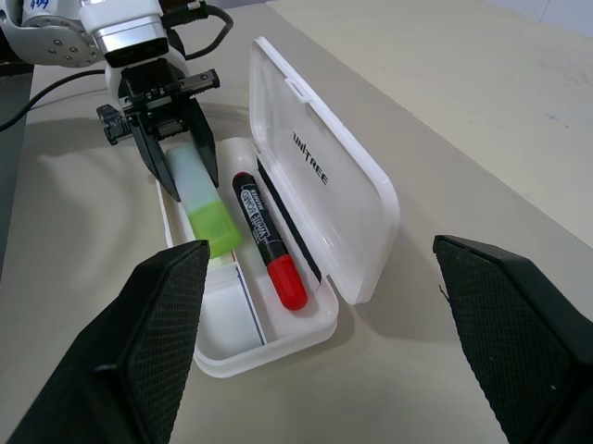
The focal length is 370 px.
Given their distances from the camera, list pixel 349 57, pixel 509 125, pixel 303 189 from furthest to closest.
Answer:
pixel 349 57 > pixel 509 125 > pixel 303 189

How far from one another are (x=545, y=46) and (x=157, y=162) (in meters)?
0.534

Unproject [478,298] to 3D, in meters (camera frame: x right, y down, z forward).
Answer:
(0.040, 0.017, 0.079)

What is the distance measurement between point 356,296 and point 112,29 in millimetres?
216

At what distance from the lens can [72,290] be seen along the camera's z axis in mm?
230

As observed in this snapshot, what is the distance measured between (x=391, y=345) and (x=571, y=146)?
0.892 ft

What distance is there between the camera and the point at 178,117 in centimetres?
27.8

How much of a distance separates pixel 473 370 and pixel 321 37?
1.765ft

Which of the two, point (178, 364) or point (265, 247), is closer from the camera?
point (178, 364)

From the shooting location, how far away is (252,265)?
23.9 centimetres

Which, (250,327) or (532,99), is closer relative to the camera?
(250,327)

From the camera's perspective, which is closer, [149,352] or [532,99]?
[149,352]

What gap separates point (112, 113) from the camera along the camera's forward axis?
1.007 ft

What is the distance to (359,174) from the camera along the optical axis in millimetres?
151

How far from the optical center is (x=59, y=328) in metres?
0.212

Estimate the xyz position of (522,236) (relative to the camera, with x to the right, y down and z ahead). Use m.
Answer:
(0.161, 0.010, 0.254)

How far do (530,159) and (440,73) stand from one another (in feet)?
0.587

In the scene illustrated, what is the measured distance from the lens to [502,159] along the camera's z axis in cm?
31.6

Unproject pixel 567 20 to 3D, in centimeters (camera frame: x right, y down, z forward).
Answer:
(41.6, -30.5, 54.8)

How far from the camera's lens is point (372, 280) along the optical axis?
0.562 ft

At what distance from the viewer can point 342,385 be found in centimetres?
18.3

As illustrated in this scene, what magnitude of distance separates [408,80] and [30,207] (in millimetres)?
404

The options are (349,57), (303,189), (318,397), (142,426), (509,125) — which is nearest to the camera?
(142,426)
